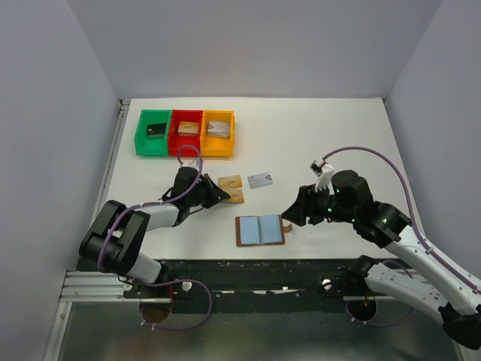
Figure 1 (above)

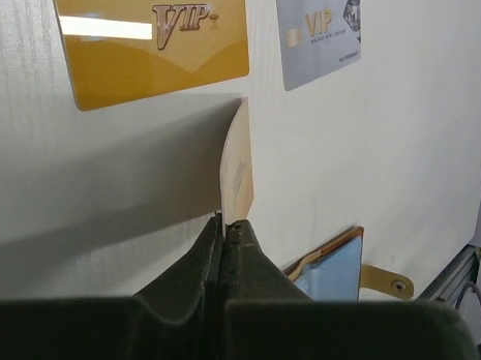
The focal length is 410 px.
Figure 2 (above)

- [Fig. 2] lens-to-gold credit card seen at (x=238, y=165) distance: 18.3cm
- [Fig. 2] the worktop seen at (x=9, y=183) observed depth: 12.2cm
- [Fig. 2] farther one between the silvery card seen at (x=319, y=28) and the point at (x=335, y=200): the point at (x=335, y=200)
